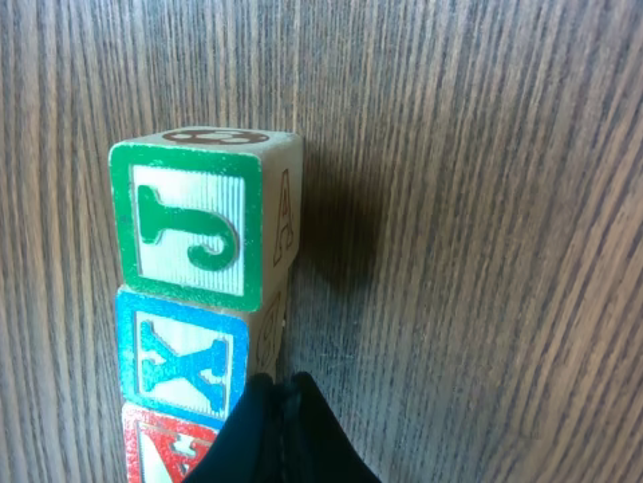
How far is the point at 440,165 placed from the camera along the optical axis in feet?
0.31

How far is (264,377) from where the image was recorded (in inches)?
3.46

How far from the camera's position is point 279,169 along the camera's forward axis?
0.08 metres

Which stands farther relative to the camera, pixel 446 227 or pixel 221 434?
pixel 446 227

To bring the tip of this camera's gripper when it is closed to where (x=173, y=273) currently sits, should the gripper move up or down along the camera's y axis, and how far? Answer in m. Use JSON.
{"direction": "up", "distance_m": 0.028}

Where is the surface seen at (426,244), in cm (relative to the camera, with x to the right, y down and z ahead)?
(2.4, 0.1, 10.1)

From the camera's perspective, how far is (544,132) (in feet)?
0.29

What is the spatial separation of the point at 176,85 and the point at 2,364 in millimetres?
122

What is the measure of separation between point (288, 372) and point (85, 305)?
0.216ft

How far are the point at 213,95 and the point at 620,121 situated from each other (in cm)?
8.3

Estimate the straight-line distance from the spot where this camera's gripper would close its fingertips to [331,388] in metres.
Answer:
0.03

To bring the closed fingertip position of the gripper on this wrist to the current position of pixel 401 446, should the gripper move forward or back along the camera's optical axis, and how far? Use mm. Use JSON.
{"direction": "forward", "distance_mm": 26}

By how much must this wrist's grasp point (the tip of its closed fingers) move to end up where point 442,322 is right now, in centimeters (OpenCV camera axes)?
(3.8, -1.5, 1.2)

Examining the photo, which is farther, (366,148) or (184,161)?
(366,148)

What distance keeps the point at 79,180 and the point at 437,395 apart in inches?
4.35

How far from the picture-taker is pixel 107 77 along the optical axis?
4.01 inches

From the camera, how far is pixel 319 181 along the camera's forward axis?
0.330 ft

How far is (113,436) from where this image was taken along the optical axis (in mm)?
144

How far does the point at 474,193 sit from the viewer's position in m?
0.10

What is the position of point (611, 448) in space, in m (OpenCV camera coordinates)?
(0.069, 0.050, 0.109)

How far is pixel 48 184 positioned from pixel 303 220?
0.242ft

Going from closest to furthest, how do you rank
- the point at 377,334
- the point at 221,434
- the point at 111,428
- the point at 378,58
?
the point at 221,434 < the point at 378,58 < the point at 377,334 < the point at 111,428

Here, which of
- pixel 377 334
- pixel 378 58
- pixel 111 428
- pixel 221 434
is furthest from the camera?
pixel 111 428

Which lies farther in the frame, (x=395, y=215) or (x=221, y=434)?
(x=395, y=215)

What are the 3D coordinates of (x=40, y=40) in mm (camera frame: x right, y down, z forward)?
(-70, -50, 102)

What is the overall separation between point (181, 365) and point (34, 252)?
72 mm

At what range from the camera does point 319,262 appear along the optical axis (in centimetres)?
10.7
